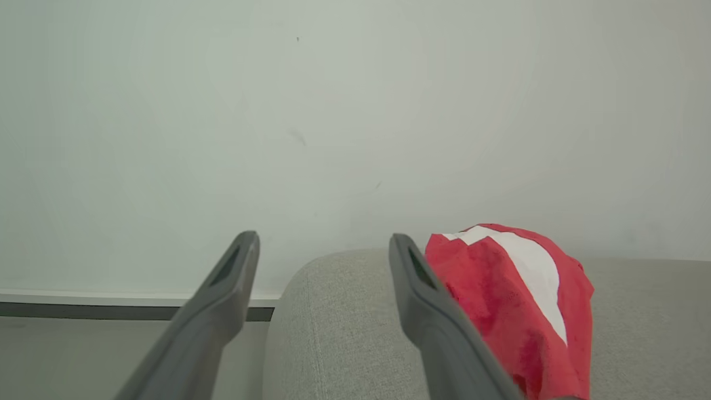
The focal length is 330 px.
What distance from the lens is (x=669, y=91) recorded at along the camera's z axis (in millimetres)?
739

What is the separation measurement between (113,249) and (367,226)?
1.701 ft

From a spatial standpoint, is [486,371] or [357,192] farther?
[357,192]

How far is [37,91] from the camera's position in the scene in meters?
0.48

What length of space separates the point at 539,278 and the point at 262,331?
0.63m

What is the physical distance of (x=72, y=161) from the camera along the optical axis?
1.746 feet

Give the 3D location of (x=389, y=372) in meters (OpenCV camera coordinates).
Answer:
(0.028, 0.145, 0.272)

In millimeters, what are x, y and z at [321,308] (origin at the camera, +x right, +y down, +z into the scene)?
(-38, 119, 355)

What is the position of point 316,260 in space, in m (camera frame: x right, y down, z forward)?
(-0.056, 0.084, 0.453)

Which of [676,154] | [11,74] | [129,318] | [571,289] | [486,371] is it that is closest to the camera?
[486,371]

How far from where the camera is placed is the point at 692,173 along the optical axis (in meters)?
0.85

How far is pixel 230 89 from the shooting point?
1.810 feet

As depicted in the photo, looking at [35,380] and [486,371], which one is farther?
[35,380]

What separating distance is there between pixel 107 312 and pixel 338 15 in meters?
0.75

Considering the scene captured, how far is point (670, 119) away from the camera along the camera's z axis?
767 millimetres

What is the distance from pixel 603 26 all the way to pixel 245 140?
697 millimetres

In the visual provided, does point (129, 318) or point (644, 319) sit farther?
point (129, 318)

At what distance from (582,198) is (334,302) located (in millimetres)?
724

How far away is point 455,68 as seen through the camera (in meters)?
0.62

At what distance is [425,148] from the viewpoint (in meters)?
0.67

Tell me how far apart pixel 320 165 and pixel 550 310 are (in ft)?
1.54

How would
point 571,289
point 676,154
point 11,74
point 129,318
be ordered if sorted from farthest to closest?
point 676,154 > point 129,318 > point 11,74 > point 571,289

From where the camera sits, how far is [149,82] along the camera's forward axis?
0.52 m
